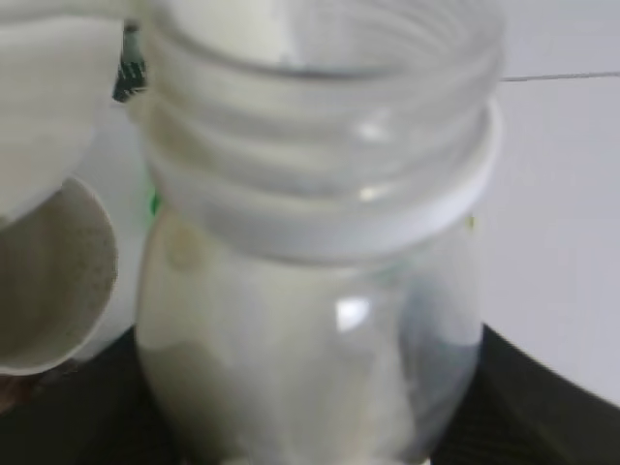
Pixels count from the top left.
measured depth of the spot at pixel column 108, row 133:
13.1in
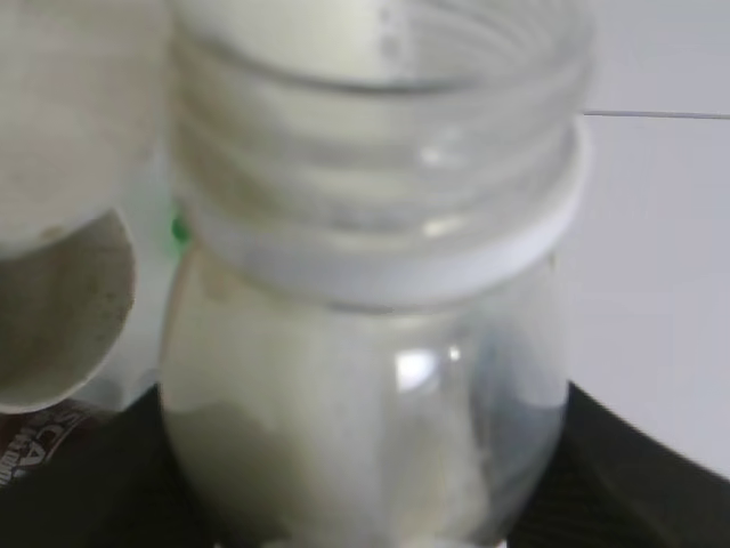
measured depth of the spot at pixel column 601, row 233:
15.2in
